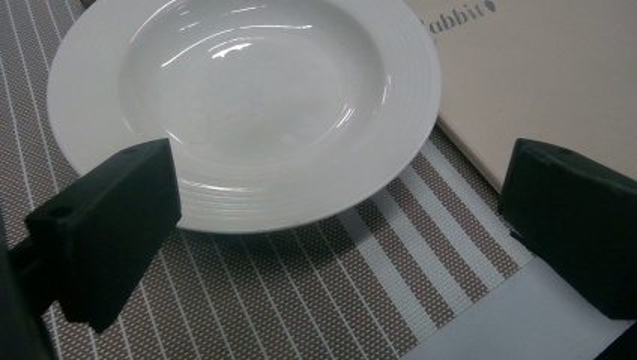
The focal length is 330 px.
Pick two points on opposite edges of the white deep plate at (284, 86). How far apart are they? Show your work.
Real size ≈ 19.6 cm
Opposite edges: (50, 116), (436, 116)
Size in the image = 436 - 50 = 386 px
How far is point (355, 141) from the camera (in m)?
0.174
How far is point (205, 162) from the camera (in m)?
0.181
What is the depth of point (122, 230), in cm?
6.6
